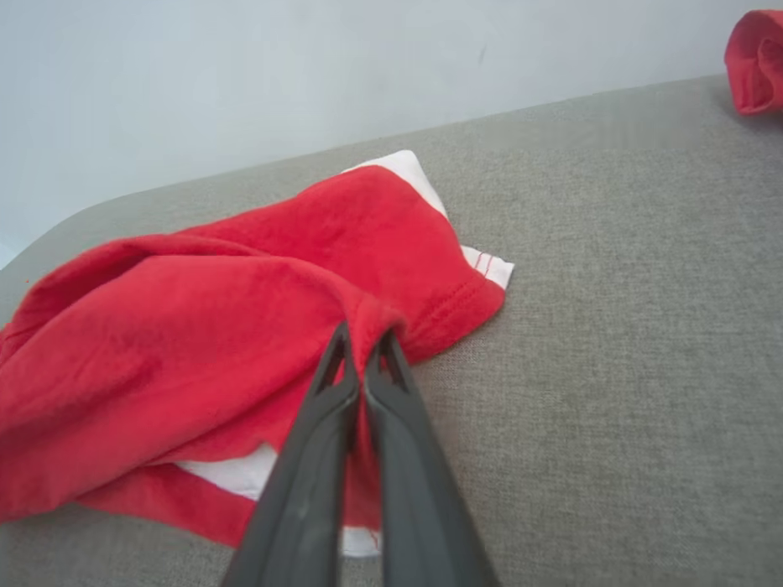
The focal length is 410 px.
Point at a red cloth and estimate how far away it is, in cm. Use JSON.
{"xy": [144, 371], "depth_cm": 14.9}
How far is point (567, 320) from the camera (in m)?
0.17
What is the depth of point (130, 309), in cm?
14.4
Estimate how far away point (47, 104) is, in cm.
62.0
